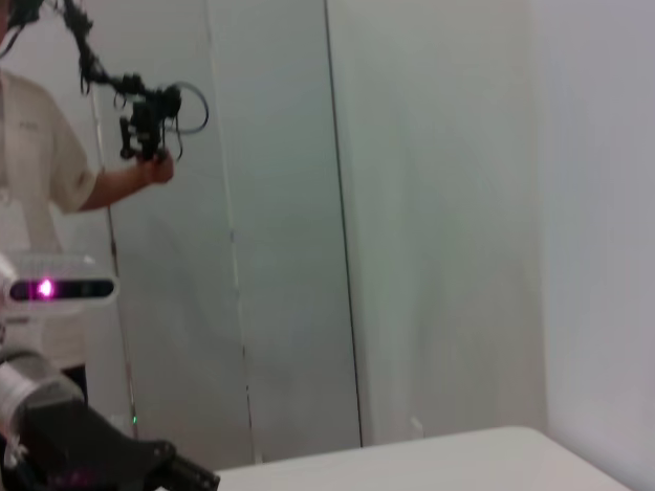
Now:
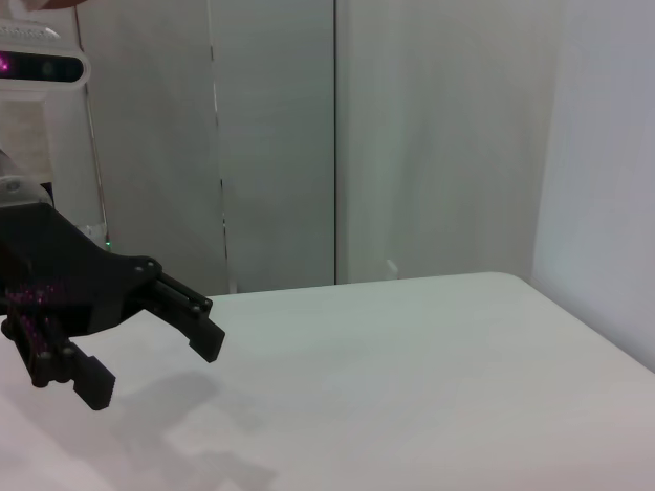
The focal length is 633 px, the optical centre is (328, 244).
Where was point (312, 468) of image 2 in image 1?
out of view
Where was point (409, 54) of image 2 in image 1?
[410, 223]
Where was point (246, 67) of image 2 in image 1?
[264, 241]
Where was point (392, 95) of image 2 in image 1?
[399, 259]
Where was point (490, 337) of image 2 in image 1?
[511, 490]
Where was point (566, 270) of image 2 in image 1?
[577, 418]
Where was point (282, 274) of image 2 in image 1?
[307, 439]
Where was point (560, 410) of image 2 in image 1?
out of view
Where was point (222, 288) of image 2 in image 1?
[247, 456]
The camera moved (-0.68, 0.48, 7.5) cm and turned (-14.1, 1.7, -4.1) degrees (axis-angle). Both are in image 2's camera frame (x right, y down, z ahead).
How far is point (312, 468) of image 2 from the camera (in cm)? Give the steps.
Same point in image 1: out of view, so can't triangulate
Estimated depth: about 45.0 cm
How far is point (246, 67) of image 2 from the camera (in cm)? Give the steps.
Same point in image 1: (264, 241)
Lens distortion: small
Without the rotation = (264, 241) rotated by (14.1, -1.7, 4.1) degrees = (249, 76)
Disparity in y = 76 - 67 = 9 px, too small to triangulate
Estimated depth: about 173.1 cm
